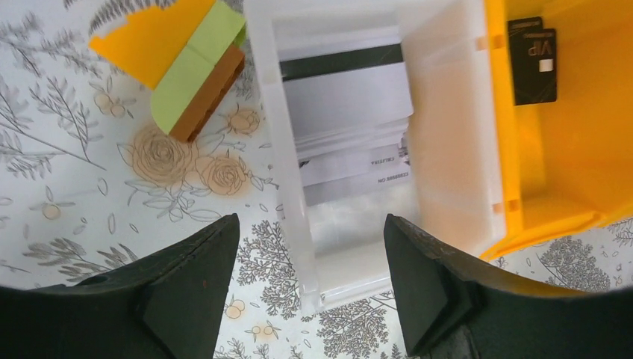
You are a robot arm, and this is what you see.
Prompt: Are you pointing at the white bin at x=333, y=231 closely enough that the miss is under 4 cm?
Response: no

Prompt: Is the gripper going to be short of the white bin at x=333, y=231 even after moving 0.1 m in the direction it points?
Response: no

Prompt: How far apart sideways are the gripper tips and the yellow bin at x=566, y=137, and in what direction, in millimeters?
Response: right: 199 mm

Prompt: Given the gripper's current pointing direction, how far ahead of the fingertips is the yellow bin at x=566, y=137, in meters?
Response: around 0.108 m

